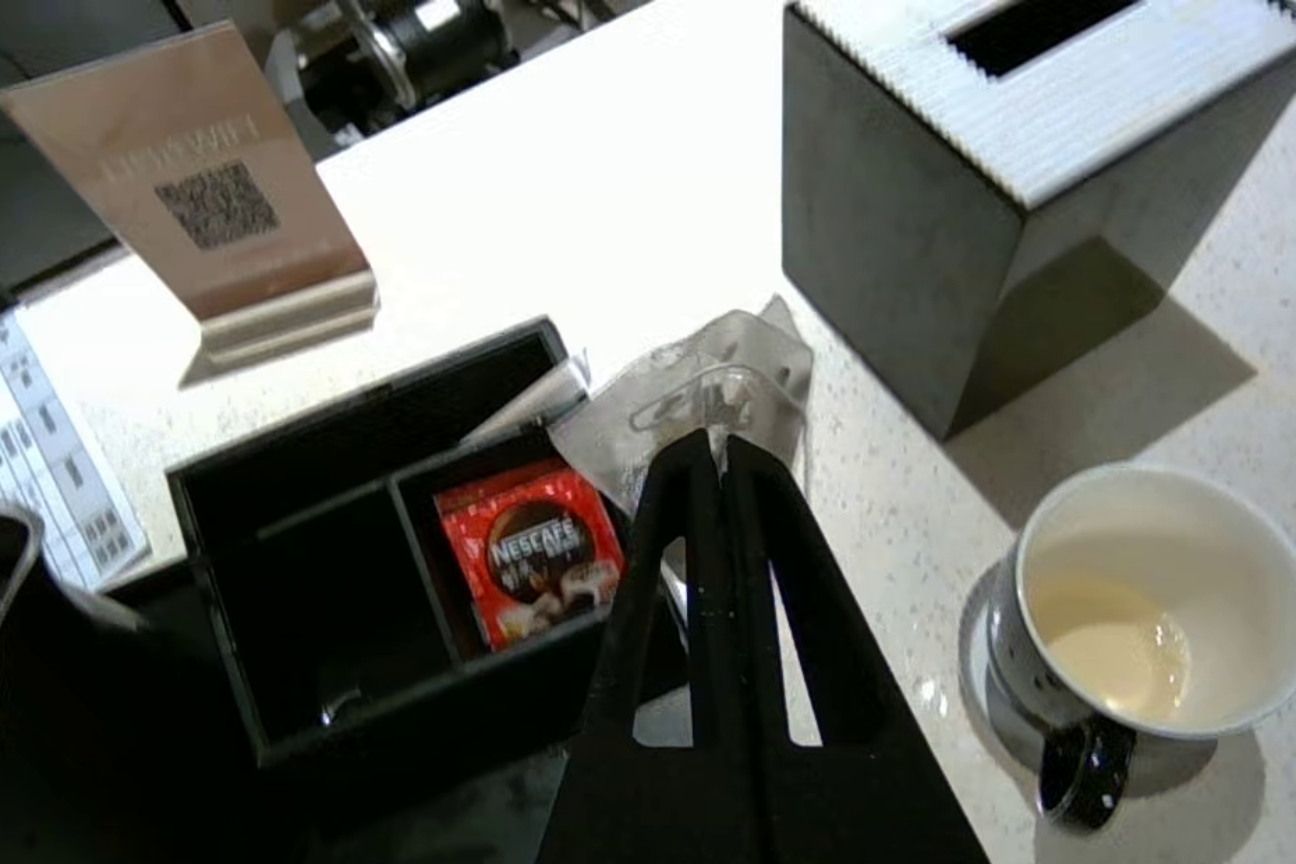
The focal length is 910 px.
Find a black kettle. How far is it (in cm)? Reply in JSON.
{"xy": [9, 810], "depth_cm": 23.5}
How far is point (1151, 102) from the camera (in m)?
0.298
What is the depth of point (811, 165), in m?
0.385
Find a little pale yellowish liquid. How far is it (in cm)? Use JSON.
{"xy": [1118, 643], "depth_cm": 36.0}
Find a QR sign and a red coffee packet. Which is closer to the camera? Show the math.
QR sign: pixel (220, 206), depth ≈ 43.4 cm
Red coffee packet: pixel (530, 531), depth ≈ 36.9 cm
Depths: 36.9 < 43.4
Answer: red coffee packet
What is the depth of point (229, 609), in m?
0.343
